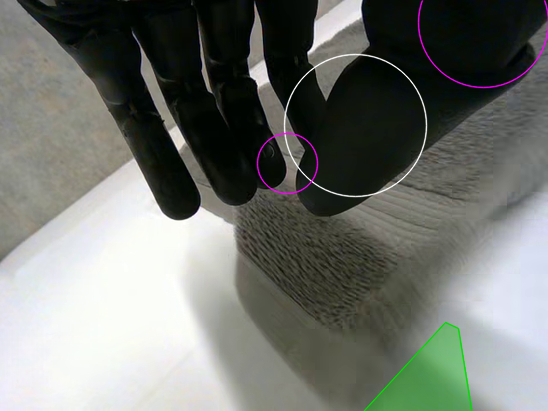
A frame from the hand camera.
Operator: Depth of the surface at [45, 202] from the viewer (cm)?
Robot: 59.1
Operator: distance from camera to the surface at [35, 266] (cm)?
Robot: 43.6
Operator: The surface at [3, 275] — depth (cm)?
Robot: 48.3
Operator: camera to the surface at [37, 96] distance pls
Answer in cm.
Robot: 54.4
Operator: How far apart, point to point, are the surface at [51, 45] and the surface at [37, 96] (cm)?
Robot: 8.4
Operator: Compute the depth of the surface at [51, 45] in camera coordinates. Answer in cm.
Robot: 53.7
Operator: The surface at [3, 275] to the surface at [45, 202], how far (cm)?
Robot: 15.3
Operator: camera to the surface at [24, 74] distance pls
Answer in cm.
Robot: 52.9
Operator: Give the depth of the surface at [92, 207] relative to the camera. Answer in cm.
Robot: 50.1
